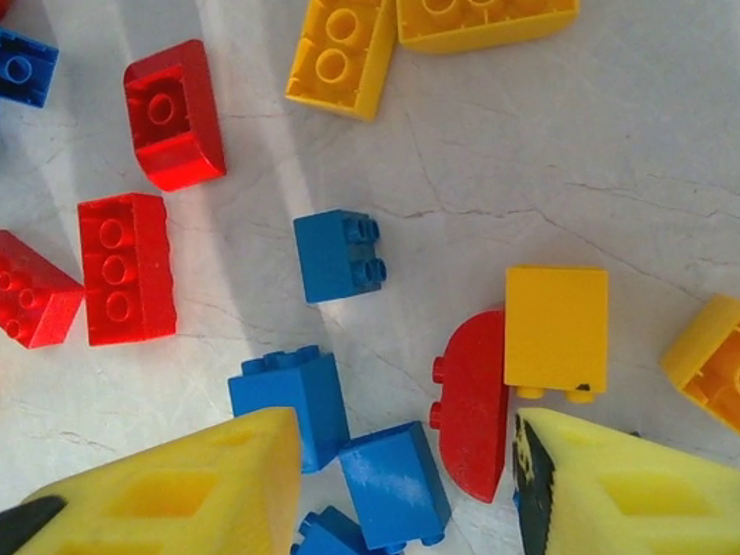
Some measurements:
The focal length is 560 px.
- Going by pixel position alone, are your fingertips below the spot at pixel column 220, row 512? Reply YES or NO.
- NO
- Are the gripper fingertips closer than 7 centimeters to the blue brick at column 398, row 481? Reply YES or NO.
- NO
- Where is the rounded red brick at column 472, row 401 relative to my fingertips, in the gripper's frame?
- 2.3 centimeters right, then 6.2 centimeters down, then 7.4 centimeters forward
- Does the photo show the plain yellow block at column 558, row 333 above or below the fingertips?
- above
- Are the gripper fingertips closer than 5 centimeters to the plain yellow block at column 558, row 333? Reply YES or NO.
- NO
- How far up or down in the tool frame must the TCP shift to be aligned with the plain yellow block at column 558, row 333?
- 3.7 centimeters down
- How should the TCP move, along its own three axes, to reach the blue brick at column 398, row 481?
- 0.1 centimeters left, then 10.5 centimeters down, then 7.7 centimeters forward
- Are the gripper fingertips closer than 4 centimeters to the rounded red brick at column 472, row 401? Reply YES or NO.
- NO
